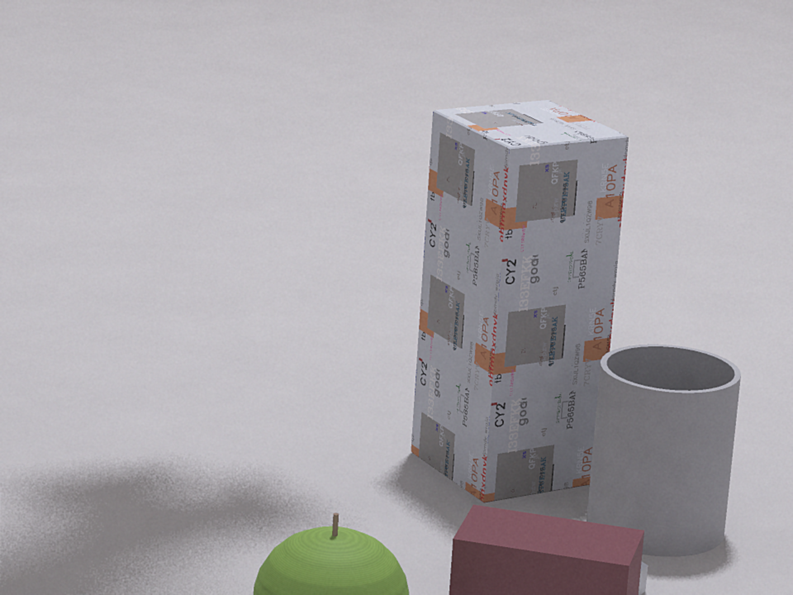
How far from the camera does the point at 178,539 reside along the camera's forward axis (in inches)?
53.81

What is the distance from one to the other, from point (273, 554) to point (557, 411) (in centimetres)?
26.2

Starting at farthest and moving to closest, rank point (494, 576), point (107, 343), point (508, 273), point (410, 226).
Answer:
point (410, 226), point (107, 343), point (508, 273), point (494, 576)

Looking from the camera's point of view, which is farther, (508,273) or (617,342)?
(617,342)

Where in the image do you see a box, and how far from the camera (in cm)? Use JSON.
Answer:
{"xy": [516, 295], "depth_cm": 140.2}

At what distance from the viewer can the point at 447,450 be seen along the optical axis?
145.9 cm

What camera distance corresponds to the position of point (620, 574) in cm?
123.5

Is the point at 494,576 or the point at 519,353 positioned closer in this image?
the point at 494,576

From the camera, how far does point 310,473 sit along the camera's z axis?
145.7cm

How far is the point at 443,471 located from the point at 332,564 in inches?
10.53

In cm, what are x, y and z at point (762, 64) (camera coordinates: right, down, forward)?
(31.6, -20.1, 240.0)

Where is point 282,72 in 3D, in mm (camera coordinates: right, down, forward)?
(-93, -184, 2274)

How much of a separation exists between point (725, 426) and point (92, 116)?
857 mm

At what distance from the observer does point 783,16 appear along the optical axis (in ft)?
8.492

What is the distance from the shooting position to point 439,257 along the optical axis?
4.736 ft

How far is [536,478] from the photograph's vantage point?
4.741 feet

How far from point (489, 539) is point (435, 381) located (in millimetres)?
221

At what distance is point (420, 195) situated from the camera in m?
1.959
